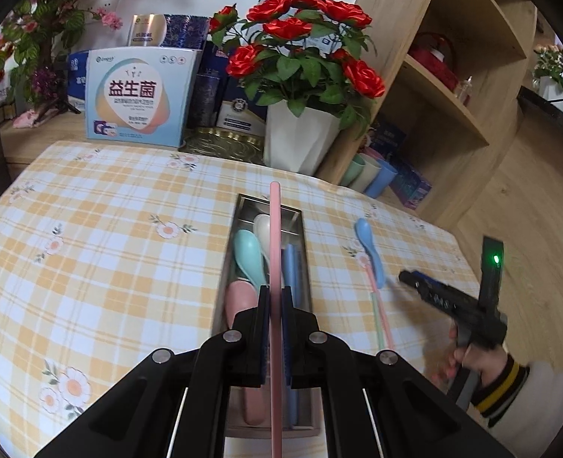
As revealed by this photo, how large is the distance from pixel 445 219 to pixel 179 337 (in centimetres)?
79.0

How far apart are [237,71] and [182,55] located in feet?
0.499

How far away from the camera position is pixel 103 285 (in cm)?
18.8

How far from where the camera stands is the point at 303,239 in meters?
0.294

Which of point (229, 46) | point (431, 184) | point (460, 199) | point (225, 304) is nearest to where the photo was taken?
point (225, 304)

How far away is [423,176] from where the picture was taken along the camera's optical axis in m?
0.695

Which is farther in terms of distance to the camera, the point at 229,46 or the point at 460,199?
the point at 460,199

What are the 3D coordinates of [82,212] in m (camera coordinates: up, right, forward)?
(0.025, -0.280, 0.233)

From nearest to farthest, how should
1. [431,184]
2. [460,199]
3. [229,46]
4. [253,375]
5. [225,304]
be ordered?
1. [253,375]
2. [225,304]
3. [229,46]
4. [460,199]
5. [431,184]

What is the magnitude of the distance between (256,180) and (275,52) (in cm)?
23.9

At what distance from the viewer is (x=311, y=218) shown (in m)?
0.407

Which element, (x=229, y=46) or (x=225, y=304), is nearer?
(x=225, y=304)

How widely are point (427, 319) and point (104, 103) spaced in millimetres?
800

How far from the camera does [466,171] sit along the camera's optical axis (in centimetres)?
52.2

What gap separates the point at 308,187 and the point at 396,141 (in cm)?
51.0

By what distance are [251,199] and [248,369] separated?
27.5 centimetres

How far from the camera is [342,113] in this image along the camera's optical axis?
0.355 m

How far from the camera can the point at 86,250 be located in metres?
0.203

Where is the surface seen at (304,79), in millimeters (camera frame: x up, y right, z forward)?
(230, 37, 300)

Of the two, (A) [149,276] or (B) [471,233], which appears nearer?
(A) [149,276]

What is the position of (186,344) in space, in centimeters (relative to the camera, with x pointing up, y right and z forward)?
(-11.0, -9.0, 18.6)

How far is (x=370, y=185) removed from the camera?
61.5 cm

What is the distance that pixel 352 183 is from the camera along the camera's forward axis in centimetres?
58.1
